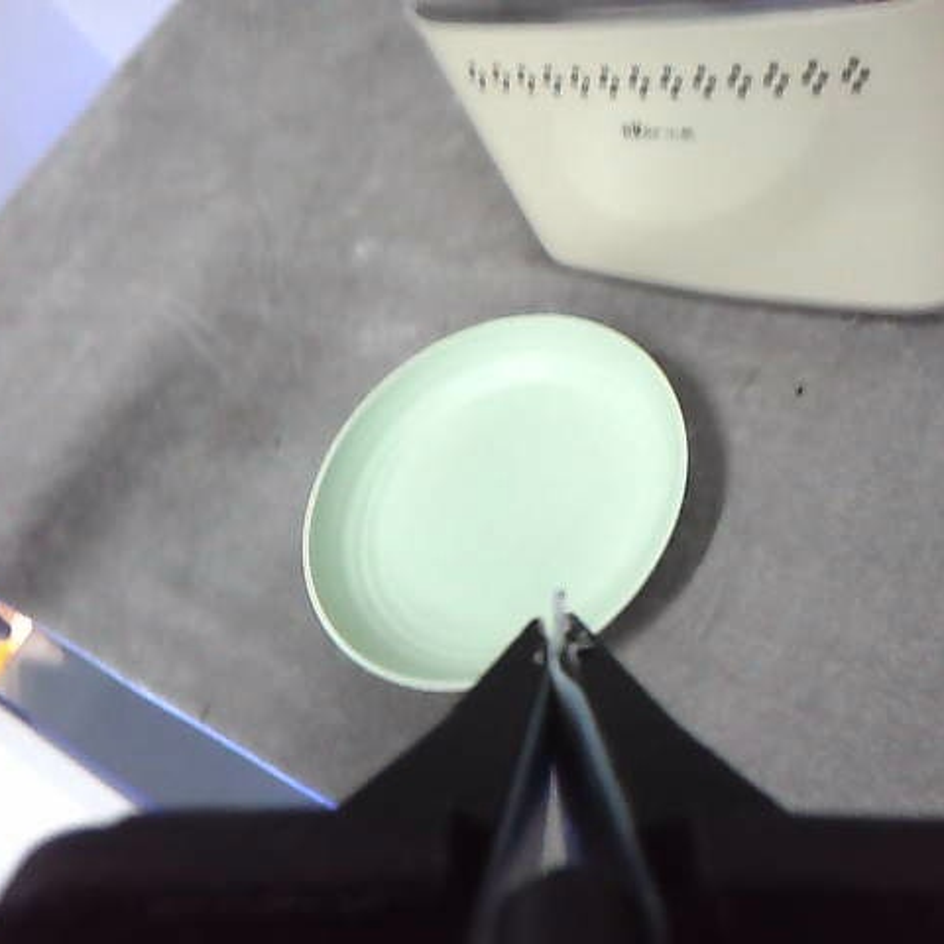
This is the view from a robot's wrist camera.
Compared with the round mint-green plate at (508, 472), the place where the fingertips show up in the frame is lower.
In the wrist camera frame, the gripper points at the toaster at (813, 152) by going up.
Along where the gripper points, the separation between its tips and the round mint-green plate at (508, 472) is 29.5 centimetres.
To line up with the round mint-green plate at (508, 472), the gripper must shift left.
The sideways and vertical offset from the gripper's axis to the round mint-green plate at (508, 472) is 2.3 centimetres left and 8.9 centimetres down.
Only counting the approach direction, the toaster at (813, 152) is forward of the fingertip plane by 23.1 centimetres.
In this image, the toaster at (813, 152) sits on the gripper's right.
